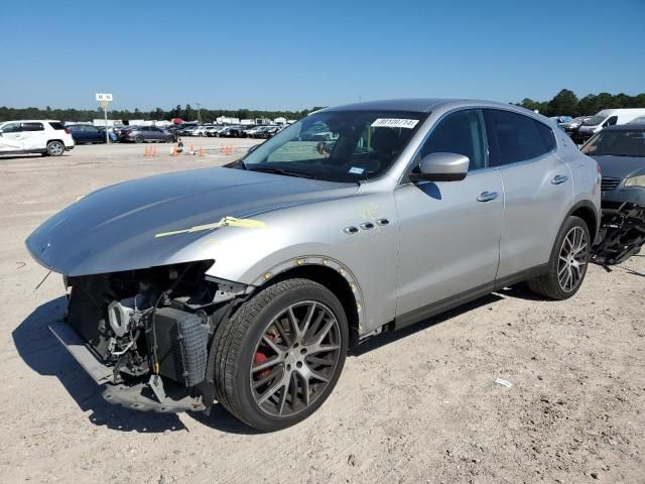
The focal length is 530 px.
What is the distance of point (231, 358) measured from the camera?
2686mm

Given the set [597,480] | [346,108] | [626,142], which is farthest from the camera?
[626,142]

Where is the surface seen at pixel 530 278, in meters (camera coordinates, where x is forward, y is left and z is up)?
(4.82, -1.89, -0.33)

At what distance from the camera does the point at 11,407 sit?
10.7 ft

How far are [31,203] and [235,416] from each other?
970 centimetres

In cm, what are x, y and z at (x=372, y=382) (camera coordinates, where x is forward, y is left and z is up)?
(362, -34, -96)

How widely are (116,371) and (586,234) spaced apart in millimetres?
4547

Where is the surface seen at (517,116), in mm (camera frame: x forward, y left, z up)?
(4680, -1720, 1107)

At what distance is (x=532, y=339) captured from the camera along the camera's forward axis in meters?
4.38

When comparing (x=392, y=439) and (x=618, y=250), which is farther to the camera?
(x=618, y=250)

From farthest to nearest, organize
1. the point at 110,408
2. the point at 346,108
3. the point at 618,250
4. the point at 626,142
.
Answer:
the point at 626,142
the point at 618,250
the point at 346,108
the point at 110,408

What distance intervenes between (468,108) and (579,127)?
110ft

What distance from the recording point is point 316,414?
3238 mm

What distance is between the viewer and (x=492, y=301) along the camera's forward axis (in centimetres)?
523

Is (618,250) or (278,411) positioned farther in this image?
(618,250)

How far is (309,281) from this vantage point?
3.00 meters

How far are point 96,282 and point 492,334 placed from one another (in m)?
3.10

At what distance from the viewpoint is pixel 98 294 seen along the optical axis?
3.07 meters

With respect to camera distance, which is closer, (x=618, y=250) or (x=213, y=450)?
(x=213, y=450)

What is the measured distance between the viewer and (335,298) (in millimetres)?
3121

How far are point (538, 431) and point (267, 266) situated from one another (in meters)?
1.86

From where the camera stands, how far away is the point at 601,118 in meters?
34.2

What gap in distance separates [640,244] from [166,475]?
6189 mm
